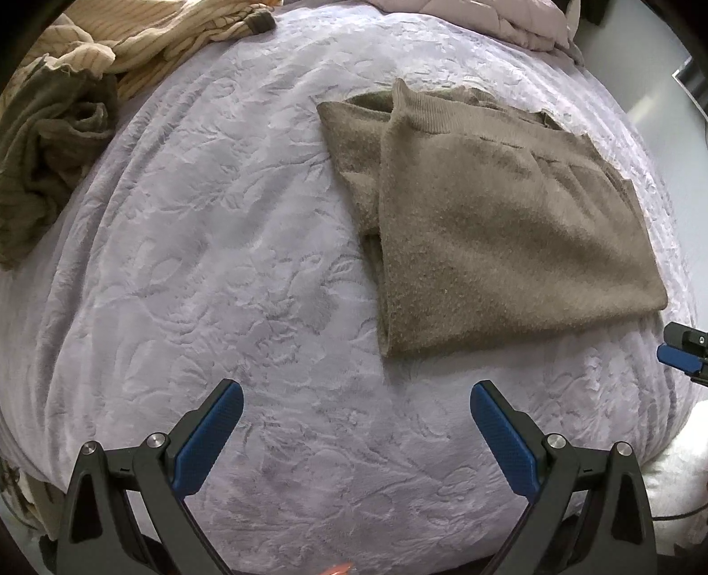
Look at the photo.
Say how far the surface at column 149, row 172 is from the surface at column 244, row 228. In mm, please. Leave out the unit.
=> 147
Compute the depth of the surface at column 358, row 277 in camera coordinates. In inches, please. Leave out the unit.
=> 7.5
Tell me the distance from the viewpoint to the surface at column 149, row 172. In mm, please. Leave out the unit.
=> 211
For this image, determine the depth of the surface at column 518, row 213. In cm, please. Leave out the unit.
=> 19.7
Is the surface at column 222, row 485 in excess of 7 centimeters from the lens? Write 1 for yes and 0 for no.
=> 1
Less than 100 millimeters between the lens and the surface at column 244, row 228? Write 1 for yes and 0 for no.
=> 0
